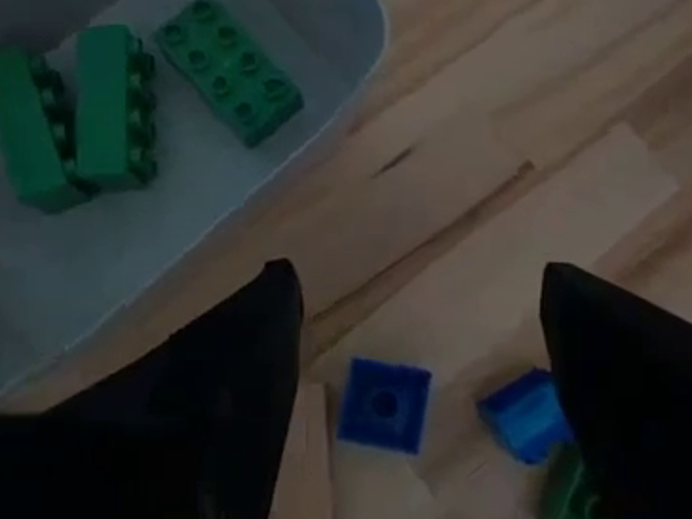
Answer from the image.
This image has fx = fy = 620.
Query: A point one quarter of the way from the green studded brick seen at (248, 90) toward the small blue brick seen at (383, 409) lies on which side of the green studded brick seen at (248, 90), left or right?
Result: Right
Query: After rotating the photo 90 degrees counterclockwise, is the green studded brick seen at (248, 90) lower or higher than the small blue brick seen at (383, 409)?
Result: Lower
